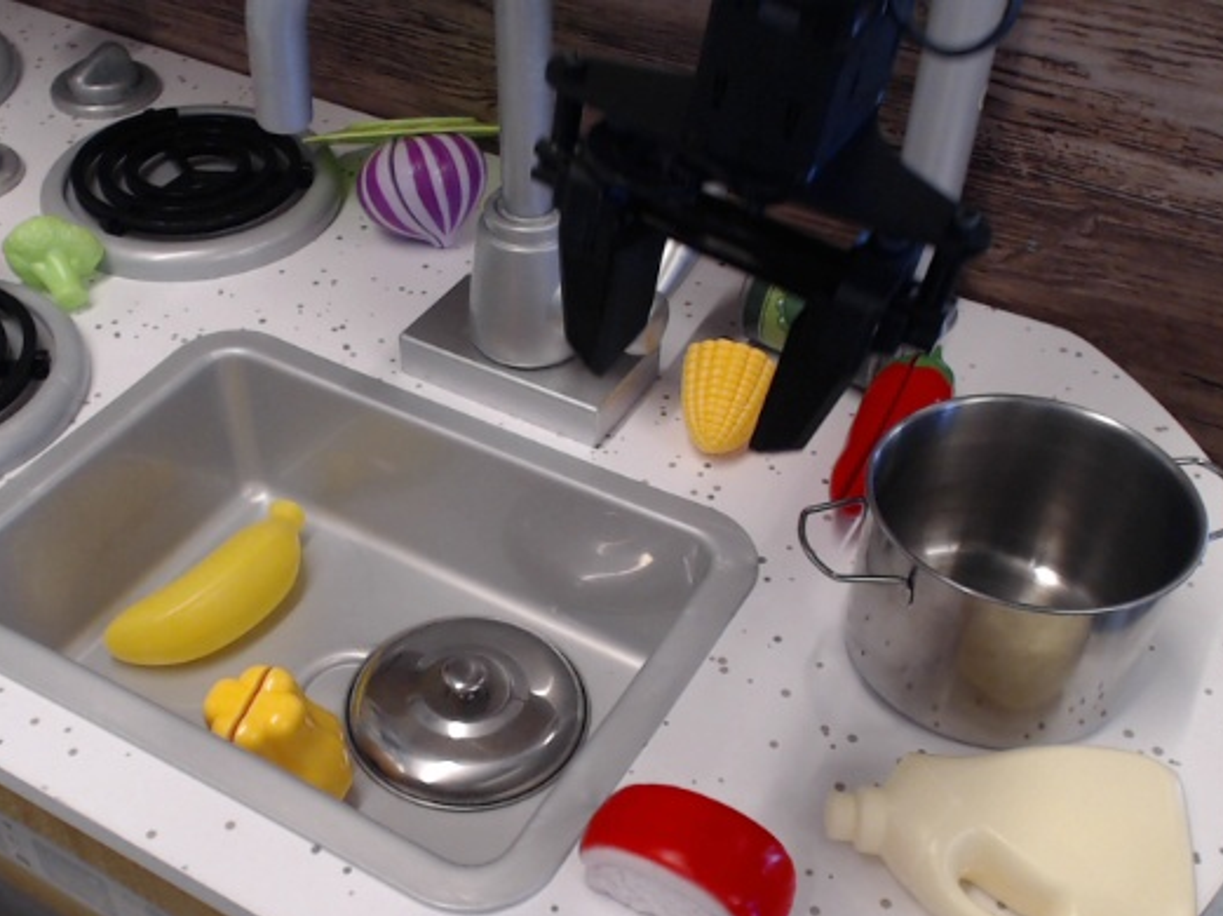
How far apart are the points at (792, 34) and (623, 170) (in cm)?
5.8
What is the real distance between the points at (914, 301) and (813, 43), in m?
0.060
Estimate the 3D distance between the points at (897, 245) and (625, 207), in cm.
6.0
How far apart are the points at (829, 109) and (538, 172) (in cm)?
7.6
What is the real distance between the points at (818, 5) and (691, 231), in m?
0.068
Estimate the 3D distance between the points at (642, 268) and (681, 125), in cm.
5.3
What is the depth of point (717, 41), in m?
0.281
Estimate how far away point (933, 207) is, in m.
0.295
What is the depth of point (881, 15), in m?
0.282
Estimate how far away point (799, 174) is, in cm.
29.0
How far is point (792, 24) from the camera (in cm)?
27.1
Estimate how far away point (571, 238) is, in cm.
32.6
